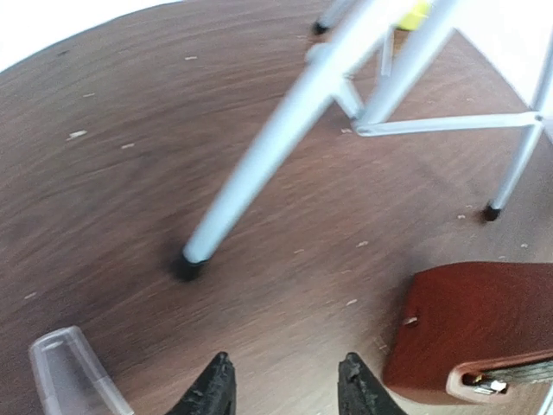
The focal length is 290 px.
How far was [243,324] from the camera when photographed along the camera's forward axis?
187 millimetres

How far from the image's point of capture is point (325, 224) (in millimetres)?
228

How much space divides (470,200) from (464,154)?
66mm

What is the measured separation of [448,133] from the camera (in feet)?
1.031

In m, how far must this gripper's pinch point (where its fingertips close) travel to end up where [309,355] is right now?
0.106

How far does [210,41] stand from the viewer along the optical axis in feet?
0.921

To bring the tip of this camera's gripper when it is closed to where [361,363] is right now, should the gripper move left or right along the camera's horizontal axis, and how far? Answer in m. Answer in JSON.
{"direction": "right", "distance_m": 0.023}

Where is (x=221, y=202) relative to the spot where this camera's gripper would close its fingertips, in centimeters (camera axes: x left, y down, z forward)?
(3.2, -6.0, 4.9)

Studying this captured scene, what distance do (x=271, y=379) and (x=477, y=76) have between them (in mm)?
571

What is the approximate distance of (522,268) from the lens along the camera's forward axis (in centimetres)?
13.6

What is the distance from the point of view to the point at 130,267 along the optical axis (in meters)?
0.182

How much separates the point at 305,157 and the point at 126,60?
0.219m

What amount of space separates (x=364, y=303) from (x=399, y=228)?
2.99 inches

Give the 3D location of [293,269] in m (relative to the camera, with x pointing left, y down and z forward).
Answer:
(-0.007, 0.038, 0.209)

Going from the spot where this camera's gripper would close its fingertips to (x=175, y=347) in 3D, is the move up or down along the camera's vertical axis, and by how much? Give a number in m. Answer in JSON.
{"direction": "down", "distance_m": 0.034}

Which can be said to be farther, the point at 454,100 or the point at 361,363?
the point at 454,100

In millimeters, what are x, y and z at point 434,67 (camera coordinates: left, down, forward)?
(-234, -231, 371)

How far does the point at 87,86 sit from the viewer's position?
0.226m

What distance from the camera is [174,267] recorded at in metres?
0.190

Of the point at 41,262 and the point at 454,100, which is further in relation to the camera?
the point at 454,100

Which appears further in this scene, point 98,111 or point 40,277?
point 98,111

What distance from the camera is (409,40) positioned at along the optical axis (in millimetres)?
155

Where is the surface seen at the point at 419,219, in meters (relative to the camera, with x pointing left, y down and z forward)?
(-0.127, 0.002, 0.252)

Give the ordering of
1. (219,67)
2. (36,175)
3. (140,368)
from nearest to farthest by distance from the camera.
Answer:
1. (140,368)
2. (36,175)
3. (219,67)

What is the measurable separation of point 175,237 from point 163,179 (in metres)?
0.048

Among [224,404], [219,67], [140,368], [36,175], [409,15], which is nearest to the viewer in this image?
[224,404]

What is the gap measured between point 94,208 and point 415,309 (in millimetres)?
256
